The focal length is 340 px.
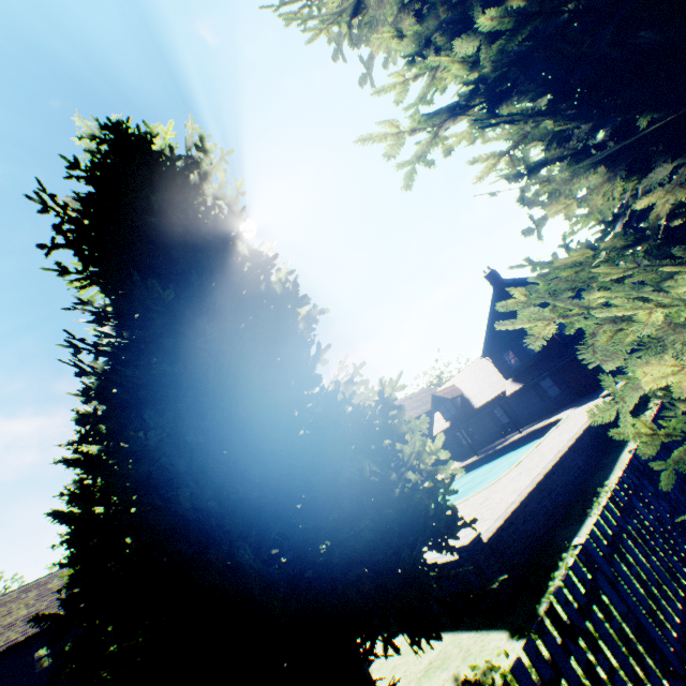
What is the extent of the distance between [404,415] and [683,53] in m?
3.64

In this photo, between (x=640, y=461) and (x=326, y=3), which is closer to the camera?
(x=326, y=3)

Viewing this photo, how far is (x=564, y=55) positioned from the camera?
85.8 inches

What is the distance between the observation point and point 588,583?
9.43 ft

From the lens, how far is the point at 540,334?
1.79 metres

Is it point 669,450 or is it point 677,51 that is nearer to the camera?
point 677,51

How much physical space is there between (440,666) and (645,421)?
5.10 m

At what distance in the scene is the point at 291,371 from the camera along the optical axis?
18.2 ft

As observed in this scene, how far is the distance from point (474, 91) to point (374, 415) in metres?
3.45

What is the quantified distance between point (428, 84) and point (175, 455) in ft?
14.6

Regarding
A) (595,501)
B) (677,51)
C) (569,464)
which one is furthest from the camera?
(569,464)

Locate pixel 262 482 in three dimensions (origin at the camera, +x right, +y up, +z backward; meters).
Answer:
(-0.99, -1.70, -4.18)

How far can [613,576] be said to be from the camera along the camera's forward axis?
3.06 metres

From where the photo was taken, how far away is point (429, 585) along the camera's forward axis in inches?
130

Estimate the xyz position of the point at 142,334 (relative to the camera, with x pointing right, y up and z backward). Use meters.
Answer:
(-2.93, 0.12, -5.00)

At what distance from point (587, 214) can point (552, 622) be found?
3.06m

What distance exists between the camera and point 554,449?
567 inches

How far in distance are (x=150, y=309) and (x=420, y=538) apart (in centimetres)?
460

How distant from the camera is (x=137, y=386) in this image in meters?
4.70

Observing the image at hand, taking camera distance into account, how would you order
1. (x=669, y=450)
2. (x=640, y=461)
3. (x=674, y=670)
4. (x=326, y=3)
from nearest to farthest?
(x=674, y=670), (x=326, y=3), (x=640, y=461), (x=669, y=450)

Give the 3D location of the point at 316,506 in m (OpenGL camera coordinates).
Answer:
(-0.32, -2.00, -4.19)

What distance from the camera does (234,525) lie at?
12.6 ft

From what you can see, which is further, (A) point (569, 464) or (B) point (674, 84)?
(A) point (569, 464)
